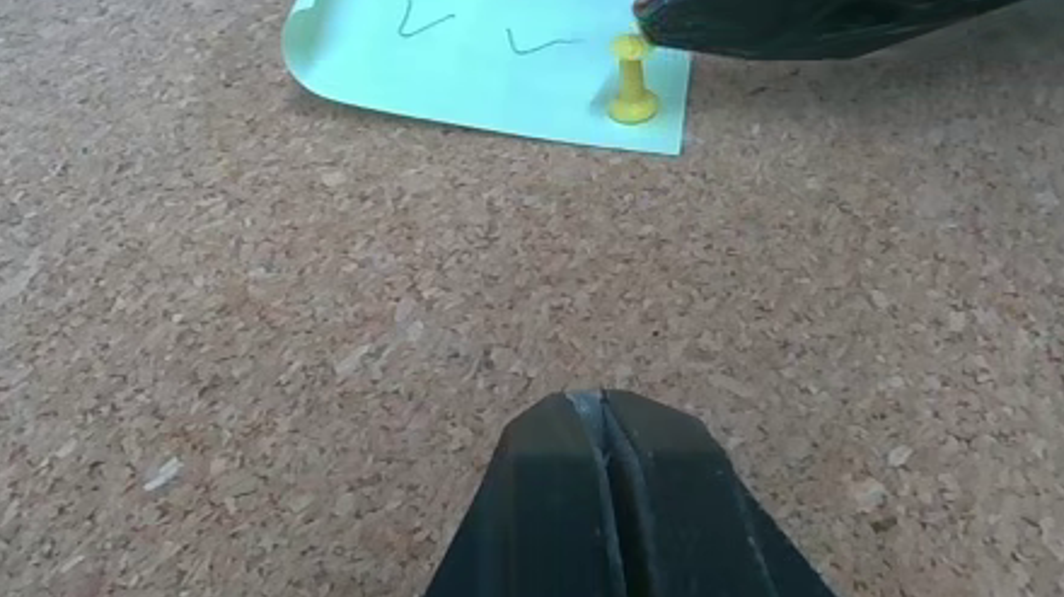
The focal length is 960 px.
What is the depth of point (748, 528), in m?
0.076
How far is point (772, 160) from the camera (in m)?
0.142
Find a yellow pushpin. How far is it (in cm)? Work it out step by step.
Position in the image: (634, 102)
Edges: (633, 35), (633, 122)
Size in the image = 122 - 35 = 87 px
Physical size ≈ 1.4 cm
Depth = focal length · physical size / size in the image = 960 · 1.4 / 87 = 15.4 cm
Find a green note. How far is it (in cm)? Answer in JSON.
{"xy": [407, 30], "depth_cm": 16.8}
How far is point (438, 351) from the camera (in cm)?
11.8
